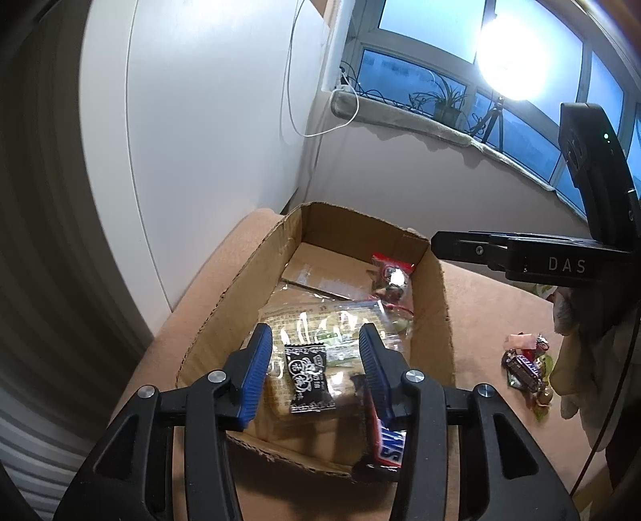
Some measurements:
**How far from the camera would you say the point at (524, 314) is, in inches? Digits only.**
12.1

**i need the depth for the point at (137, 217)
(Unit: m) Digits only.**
0.141

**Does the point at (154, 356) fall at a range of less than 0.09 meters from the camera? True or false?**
False.

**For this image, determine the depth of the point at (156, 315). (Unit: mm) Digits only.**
189

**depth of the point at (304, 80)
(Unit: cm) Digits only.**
42.5

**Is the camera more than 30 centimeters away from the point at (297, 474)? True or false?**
False.

